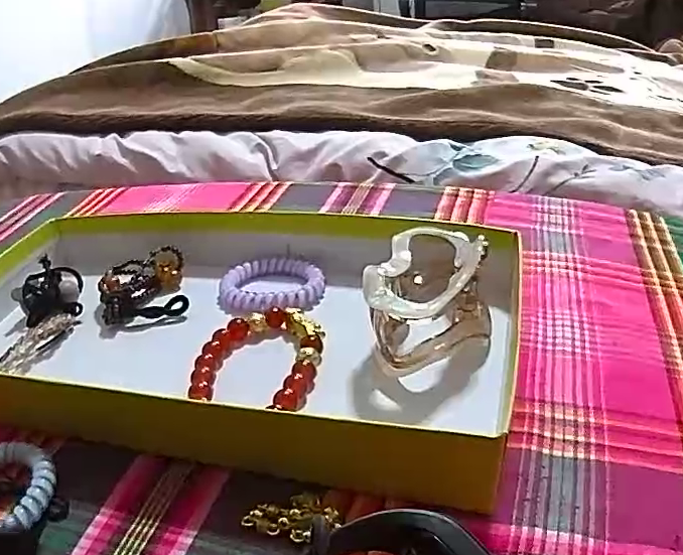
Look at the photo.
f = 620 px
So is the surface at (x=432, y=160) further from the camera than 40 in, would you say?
no
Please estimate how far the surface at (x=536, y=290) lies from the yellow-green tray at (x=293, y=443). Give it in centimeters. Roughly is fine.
17
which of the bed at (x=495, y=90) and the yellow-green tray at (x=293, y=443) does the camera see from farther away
bed
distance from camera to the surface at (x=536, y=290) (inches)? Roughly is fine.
12
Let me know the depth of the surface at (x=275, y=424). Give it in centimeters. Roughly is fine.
19
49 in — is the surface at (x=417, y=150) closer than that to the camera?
yes
